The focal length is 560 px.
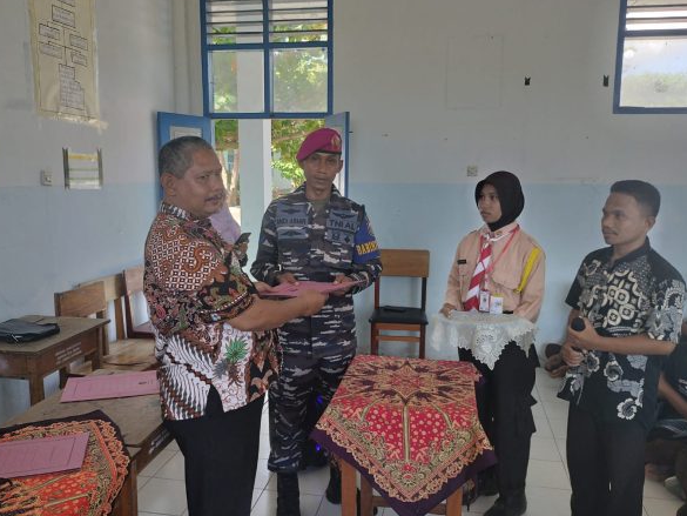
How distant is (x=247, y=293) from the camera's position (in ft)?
5.09

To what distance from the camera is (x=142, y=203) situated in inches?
177

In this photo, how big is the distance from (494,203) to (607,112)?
2.75 metres

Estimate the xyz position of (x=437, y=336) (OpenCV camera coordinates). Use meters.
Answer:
(0.41, 0.34, 2.42)

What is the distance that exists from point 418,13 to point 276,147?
7.54 metres

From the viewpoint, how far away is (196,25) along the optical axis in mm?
4989

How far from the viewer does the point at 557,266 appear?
4815 mm

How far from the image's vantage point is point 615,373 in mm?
2125

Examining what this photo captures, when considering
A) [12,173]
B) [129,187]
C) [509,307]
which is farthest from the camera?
[129,187]

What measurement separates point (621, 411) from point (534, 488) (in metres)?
1.07

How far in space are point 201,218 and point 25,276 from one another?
2.09m

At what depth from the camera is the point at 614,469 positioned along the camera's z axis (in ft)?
7.12

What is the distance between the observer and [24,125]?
3.16m

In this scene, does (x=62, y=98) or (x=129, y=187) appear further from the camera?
(x=129, y=187)

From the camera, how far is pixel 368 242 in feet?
8.59

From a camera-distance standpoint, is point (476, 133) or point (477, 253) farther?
point (476, 133)

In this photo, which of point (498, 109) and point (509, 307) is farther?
point (498, 109)

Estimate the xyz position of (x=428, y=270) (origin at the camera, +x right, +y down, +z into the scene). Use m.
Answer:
(0.72, 0.11, 4.77)

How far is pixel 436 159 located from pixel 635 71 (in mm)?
1737

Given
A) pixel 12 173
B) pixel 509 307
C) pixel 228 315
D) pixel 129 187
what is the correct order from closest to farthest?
pixel 228 315 → pixel 509 307 → pixel 12 173 → pixel 129 187

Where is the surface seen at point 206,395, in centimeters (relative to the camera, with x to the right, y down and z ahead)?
(-40, 40, 164)

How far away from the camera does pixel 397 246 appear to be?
16.4 ft

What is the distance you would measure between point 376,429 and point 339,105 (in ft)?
11.8
